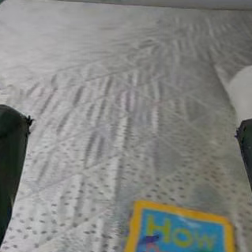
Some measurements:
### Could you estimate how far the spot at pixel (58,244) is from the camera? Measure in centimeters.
49.4 centimeters

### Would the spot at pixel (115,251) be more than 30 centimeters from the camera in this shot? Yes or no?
Yes

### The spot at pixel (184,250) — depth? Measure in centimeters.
49.6 centimeters

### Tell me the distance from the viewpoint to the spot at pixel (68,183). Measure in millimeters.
588 millimeters

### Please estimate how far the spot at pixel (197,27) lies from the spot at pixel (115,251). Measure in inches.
37.4 inches

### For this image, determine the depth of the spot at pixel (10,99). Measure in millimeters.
793 millimeters

